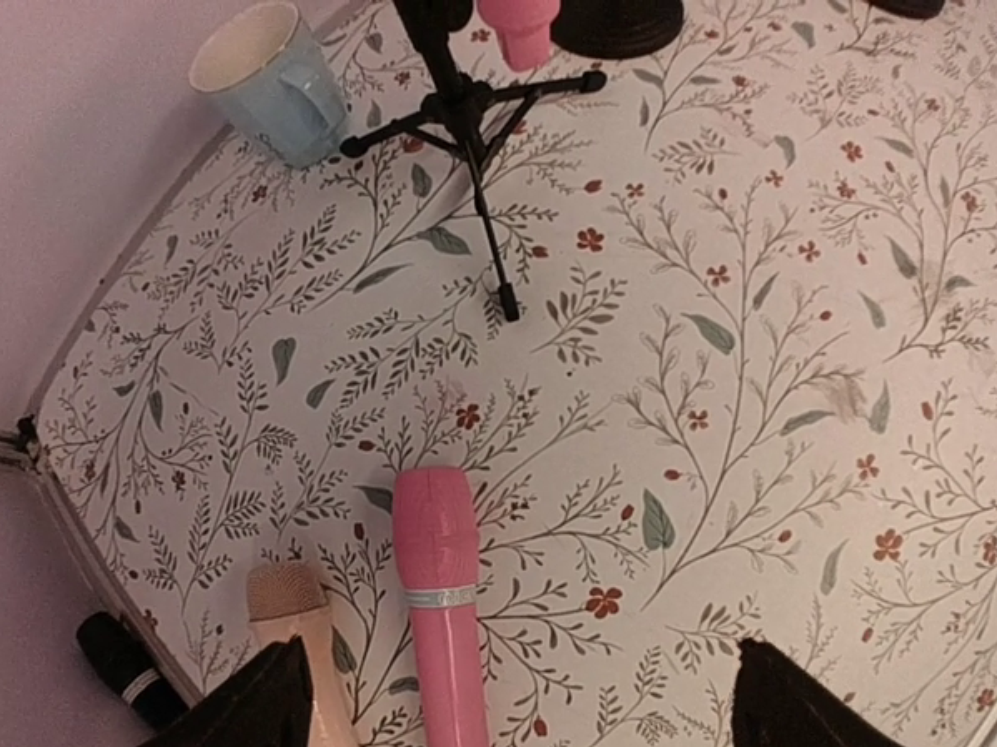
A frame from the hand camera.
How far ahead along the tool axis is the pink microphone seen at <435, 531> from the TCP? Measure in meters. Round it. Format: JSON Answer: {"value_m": 0.15}
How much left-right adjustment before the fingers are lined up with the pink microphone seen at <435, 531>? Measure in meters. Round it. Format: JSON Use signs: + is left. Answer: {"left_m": 0.04}
